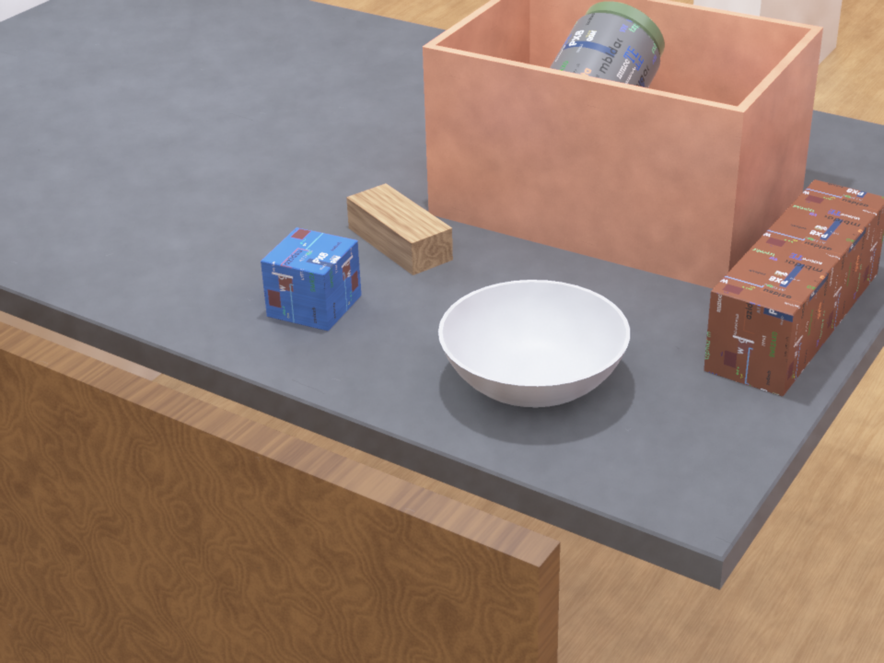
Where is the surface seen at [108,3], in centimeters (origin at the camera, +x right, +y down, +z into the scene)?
(-43.1, -42.4, 187.5)

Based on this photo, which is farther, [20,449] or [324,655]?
[20,449]

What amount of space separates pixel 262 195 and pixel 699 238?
0.44 m

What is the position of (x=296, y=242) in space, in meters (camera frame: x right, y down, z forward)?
(-0.124, -0.076, 1.234)

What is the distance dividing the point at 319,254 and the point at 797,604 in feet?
3.07

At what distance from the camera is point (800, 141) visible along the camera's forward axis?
1.34 m

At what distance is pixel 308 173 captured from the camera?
1.46 meters

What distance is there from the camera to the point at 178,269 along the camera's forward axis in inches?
51.66

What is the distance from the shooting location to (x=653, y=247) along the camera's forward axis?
4.169 ft

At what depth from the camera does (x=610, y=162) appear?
4.099ft

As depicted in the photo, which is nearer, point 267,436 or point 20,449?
point 267,436

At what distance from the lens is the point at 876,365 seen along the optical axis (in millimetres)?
2276

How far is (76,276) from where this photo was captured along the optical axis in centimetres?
130.6

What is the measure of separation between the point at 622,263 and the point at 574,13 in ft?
0.92

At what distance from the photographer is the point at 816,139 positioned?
1494mm

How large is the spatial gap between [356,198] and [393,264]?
0.266ft
